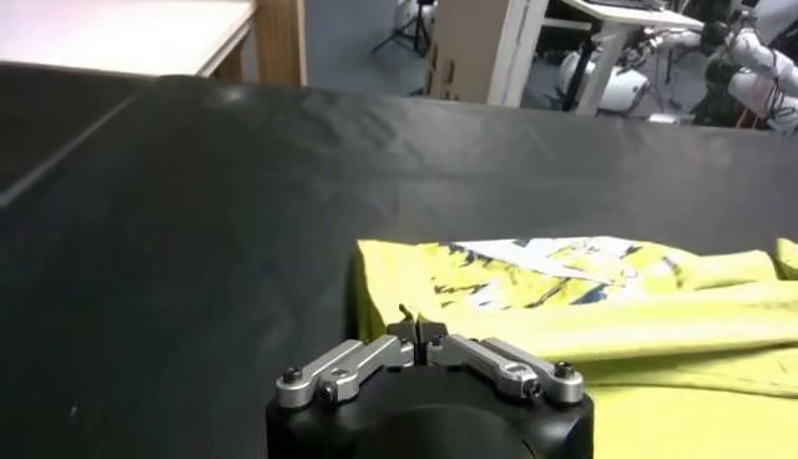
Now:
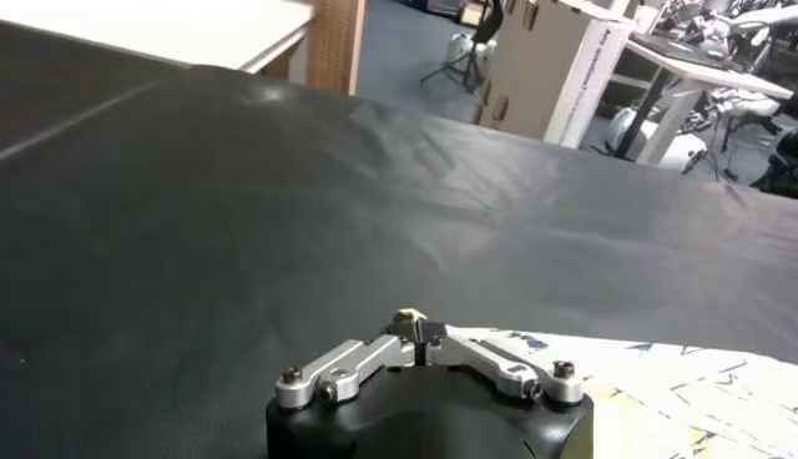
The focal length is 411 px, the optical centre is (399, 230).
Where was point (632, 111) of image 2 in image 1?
[577, 55]
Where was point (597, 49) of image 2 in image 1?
[525, 6]
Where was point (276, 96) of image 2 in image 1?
[236, 96]
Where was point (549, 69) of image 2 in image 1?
[485, 29]
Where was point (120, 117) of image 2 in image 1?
[109, 135]
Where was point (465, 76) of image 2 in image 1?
[415, 41]
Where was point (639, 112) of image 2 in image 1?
[582, 56]
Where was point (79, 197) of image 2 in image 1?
[100, 203]
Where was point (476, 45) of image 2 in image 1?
[422, 8]
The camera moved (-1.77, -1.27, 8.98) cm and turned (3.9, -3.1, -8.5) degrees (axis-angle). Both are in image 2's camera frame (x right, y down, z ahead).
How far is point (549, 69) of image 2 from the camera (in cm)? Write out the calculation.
Same point in image 1: (485, 29)
Lens distortion: small
With the camera's turn undone = (485, 29) rotated by (-3.9, 3.1, 8.5) degrees = (532, 76)
Shift in x = 532 − 549 = -17 px
Pixels from centre = 532 − 399 = 133 px
Depth = (focal length × move right − pixels from centre × move ahead) / shift = (411 × (-1.77) − 133 × 8.98) / (-17) = (-727.47 − 1194.34) / (-17) = -1921.81 / (-17) = 113.0 cm
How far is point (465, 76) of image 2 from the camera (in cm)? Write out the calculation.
Same point in image 1: (415, 41)
Lens distortion: small
With the camera's turn undone = (415, 41) rotated by (-3.9, 3.1, 8.5) degrees = (462, 79)
Shift in x = 462 − 465 = -3 px, too small to triangulate
Estimated depth ≈ 328.8 cm
